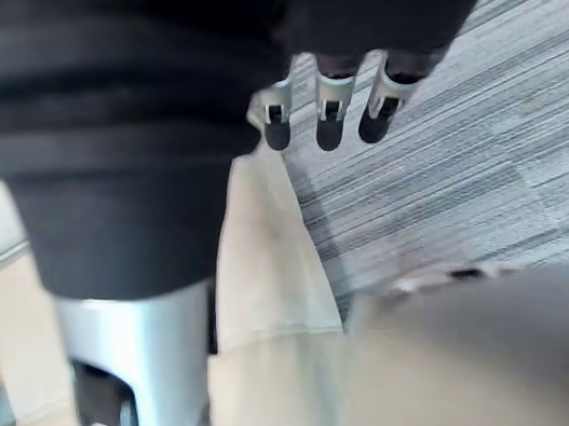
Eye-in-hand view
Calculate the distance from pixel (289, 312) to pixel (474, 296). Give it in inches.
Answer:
7.4 inches
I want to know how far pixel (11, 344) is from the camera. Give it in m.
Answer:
0.338 metres
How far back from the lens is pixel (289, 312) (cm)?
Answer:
29.8 centimetres
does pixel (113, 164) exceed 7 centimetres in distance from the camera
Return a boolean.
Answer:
false
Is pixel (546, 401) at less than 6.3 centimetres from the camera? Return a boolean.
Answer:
false
